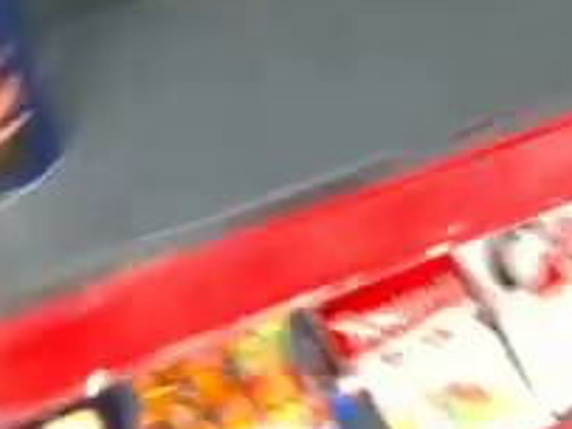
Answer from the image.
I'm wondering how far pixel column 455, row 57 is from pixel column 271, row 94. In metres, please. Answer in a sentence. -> Going straight from pixel column 271, row 94 to pixel column 455, row 57 covers 0.082 m.
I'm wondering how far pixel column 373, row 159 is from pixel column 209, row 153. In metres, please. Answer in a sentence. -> Going straight from pixel column 209, row 153 to pixel column 373, row 159 covers 0.066 m.
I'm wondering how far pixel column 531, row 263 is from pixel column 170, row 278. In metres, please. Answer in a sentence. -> Going straight from pixel column 170, row 278 to pixel column 531, row 263 covers 0.502 m.
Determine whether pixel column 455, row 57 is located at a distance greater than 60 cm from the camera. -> No
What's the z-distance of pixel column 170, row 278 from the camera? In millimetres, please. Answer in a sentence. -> Along the camera's viewing axis, pixel column 170, row 278 is 349 mm out.
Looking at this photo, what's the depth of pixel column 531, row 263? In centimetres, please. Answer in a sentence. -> Measured from the camera, pixel column 531, row 263 is 78.4 cm away.
